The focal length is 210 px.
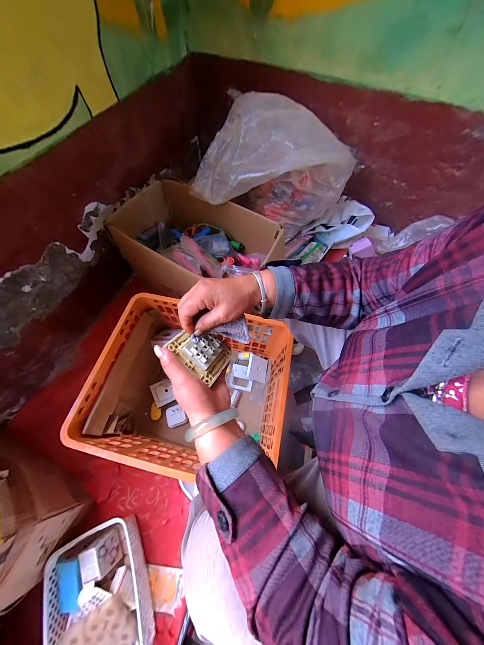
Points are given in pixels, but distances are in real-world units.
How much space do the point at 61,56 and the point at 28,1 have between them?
8.5 centimetres

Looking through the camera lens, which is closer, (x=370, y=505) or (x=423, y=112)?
(x=370, y=505)

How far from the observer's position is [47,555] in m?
0.504

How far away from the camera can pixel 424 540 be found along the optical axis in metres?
0.139

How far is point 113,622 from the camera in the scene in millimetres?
475

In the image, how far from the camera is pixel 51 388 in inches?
29.79

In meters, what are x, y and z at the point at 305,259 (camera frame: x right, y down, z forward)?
(0.292, -0.292, 0.975)

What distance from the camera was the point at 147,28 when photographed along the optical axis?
2.403ft

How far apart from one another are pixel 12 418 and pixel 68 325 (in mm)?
364

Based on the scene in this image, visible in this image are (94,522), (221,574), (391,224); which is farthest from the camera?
(391,224)

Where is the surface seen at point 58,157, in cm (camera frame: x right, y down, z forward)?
(-49.8, -44.8, 57.3)

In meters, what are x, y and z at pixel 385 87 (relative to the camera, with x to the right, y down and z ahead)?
(0.474, -0.779, 0.698)

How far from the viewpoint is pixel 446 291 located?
0.640 ft

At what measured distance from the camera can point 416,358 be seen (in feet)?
0.646

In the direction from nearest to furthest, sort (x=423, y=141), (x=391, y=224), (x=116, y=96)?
(x=116, y=96)
(x=423, y=141)
(x=391, y=224)

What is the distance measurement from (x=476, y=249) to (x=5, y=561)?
854mm

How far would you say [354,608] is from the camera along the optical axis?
159mm

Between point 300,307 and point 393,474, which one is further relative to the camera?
point 300,307

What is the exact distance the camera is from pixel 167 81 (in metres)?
0.833

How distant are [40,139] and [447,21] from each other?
110.0 cm

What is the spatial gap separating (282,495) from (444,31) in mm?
1148

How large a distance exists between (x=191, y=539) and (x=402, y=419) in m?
0.303

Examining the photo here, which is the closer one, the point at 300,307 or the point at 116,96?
the point at 300,307
